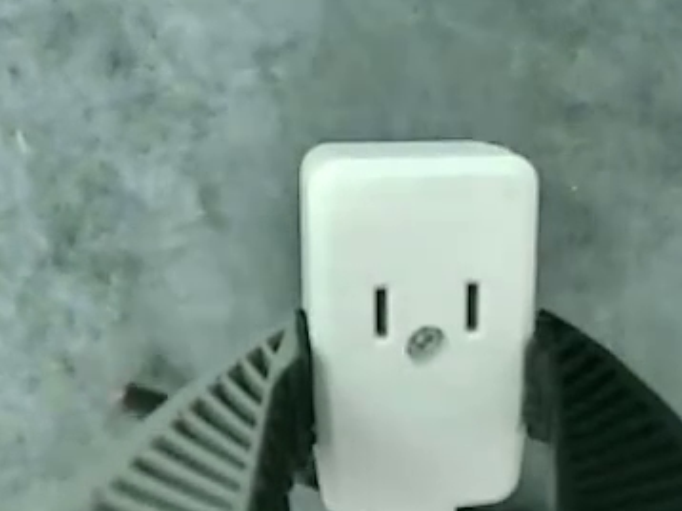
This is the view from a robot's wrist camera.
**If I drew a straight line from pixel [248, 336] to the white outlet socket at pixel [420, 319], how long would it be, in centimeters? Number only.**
3.1

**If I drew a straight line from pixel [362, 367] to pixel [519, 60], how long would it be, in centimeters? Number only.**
5.1

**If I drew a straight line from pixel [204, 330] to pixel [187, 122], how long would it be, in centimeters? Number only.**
3.0

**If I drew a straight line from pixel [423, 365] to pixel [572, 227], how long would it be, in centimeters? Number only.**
3.6

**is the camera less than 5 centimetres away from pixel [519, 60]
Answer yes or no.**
No

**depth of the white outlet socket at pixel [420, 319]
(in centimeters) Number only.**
11.1

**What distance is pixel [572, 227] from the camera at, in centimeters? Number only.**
13.0

